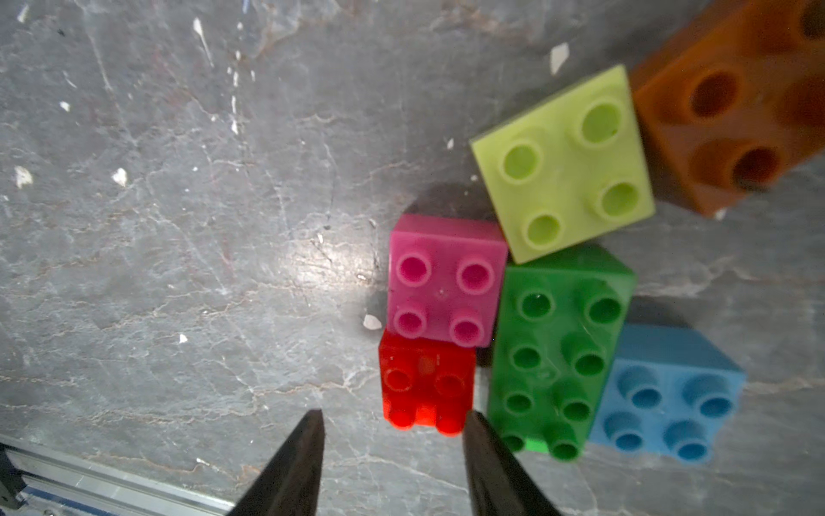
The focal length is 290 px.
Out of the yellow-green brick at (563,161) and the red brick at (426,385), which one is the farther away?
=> red brick
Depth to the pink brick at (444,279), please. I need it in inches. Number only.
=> 3.2
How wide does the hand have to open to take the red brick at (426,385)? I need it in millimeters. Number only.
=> 30
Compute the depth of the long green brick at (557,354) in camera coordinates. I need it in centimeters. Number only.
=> 8.2
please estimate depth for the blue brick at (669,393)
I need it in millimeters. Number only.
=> 81
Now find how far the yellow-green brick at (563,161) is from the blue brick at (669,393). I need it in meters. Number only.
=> 0.070
